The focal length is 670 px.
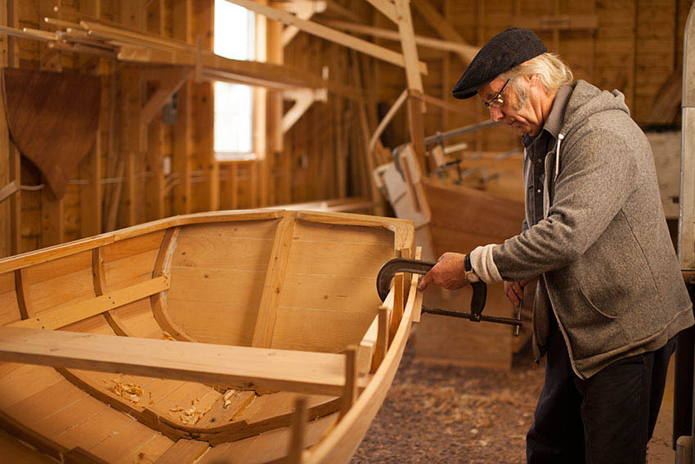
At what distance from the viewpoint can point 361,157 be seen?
829 cm

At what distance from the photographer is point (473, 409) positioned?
4180 mm

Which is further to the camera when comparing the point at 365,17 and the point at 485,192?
the point at 365,17

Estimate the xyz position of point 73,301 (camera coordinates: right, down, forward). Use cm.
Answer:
(-108, 27, 263)

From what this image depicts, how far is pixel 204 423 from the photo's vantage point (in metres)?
2.51

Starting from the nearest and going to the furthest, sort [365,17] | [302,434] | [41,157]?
[302,434], [41,157], [365,17]

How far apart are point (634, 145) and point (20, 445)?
1.93 metres

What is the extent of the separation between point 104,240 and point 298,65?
4856 mm

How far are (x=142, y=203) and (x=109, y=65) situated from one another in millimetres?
956

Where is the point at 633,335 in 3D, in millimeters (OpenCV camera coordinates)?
(772, 278, 1810)

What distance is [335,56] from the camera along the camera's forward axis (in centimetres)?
812

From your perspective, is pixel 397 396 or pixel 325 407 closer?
pixel 325 407

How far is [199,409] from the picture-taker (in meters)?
2.61

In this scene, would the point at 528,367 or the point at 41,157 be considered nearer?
the point at 41,157

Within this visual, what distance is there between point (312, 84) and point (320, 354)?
14.0 ft

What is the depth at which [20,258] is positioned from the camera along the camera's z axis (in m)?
2.29

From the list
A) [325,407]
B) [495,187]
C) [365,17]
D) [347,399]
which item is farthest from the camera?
[365,17]

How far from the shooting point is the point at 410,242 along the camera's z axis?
287cm

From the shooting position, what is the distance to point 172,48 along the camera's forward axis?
393 cm

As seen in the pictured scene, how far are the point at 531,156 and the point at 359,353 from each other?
85cm

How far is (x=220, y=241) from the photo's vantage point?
328 cm

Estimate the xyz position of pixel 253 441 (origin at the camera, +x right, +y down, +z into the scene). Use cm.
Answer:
(-32, 72, 231)

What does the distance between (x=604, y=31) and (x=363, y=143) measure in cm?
329
